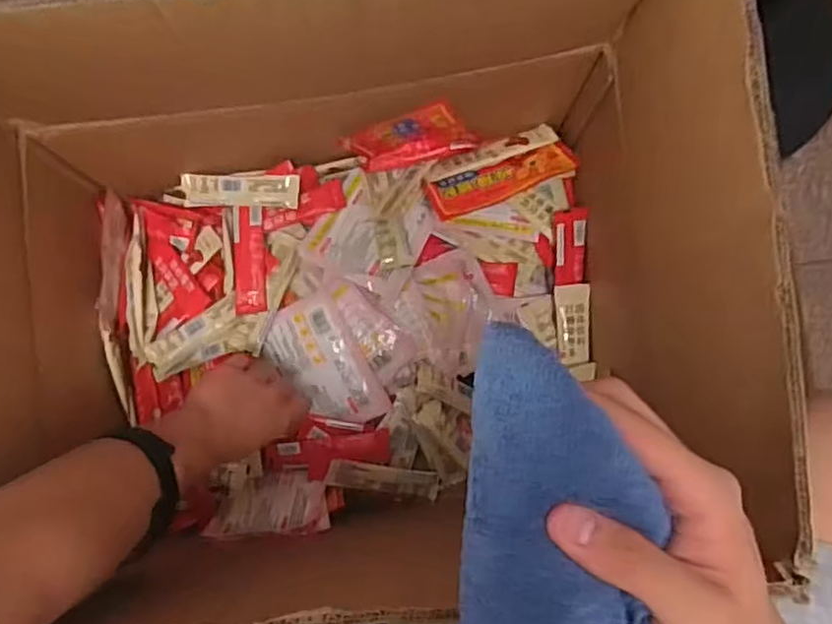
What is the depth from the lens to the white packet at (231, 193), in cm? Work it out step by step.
Edges: (178, 189), (299, 189)
Actual size across the view: about 13.1 cm
Apparent size = 299 - 178 = 121 px
Focal length: about 660 px
Depth = focal length * actual size / apparent size = 660 * 13.1 / 121 = 71.5 cm
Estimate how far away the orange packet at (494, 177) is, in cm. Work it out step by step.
Edges: (430, 205), (575, 156)
Actual size across the view: about 15.2 cm
Apparent size = sqrt((575 - 430)^2 + (205 - 156)^2) = 153 px
Depth = focal length * actual size / apparent size = 660 * 15.2 / 153 = 65.6 cm
